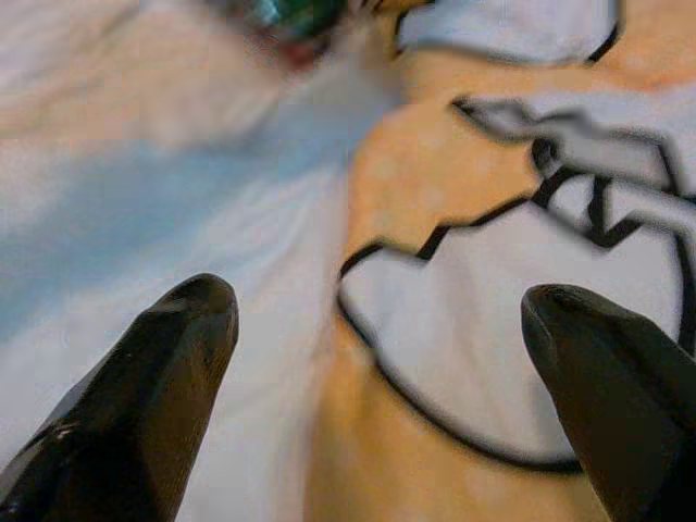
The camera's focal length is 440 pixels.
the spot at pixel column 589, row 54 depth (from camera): 9 inches
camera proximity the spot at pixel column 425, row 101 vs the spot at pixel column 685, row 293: The spot at pixel column 685, row 293
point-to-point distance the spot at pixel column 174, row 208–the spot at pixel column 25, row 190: 4 inches
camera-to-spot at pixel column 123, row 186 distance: 9 inches
